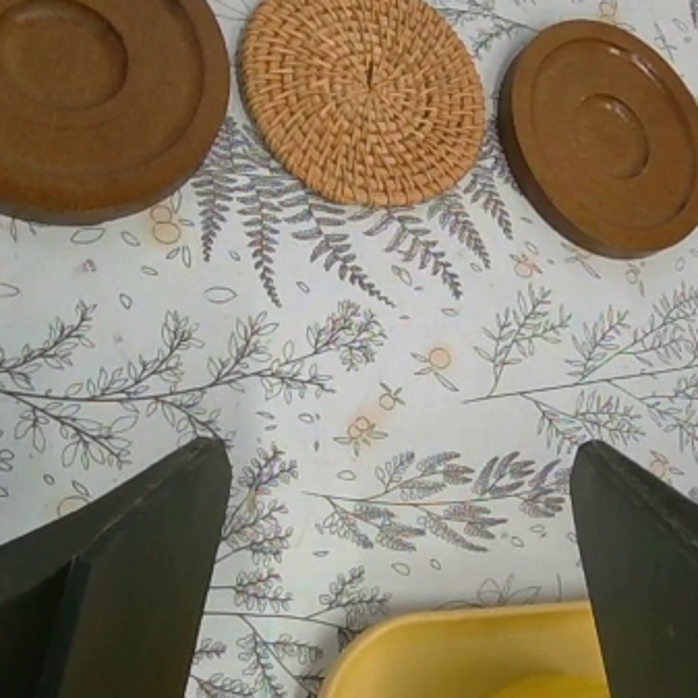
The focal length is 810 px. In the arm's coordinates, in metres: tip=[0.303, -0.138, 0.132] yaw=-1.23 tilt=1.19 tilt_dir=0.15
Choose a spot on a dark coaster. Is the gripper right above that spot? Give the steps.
Dark coaster: pixel (46, 56)
Where the gripper would land: (235, 508)
Gap right in the image ≈ -0.073 m
Gap up in the image ≈ 0.138 m
Image right, in the arm's axes = (cos(yaw), sin(yaw)) = (cos(-1.23), sin(-1.23)) = (0.334, -0.942)
Image up, in the arm's axes = (-sin(yaw), cos(yaw)) = (0.942, 0.334)
Move = gap right × image right + gap up × image up = -0.073 × (0.334, -0.942) + 0.138 × (0.942, 0.334) = (0.106, 0.115) m
Goal = tip + move = (0.303, -0.138) + (0.106, 0.115) = (0.409, -0.023) m
Distance to move = √(0.106² + 0.115²) = 0.156 m
Lined up (within 0.02 m)? 0.156 ≥ 0.02, so no
